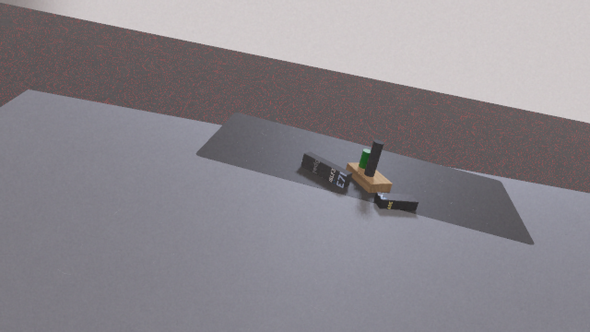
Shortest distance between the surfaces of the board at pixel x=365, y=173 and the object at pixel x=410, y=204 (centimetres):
2.8 cm
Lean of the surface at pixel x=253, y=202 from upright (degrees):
90 degrees
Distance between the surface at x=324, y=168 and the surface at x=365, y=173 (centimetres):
7.6 cm
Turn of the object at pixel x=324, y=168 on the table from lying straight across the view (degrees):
39 degrees
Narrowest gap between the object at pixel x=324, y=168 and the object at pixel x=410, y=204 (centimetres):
5.5 cm
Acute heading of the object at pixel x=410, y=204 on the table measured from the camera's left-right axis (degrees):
15 degrees
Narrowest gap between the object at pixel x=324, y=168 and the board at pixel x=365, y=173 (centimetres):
2.5 cm
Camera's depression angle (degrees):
24 degrees
